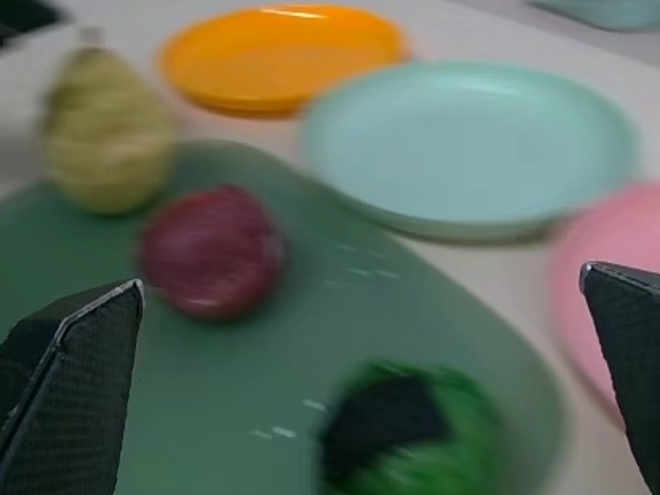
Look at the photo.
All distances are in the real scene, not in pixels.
> Please compute the straight-line distance between the point at (527, 106) and the point at (173, 239).
0.271 meters
> how far between the point at (439, 399) and the point at (401, 24)
0.469 meters
> Judge whether the point at (401, 24) lies more than 1 meter away from the camera.
no
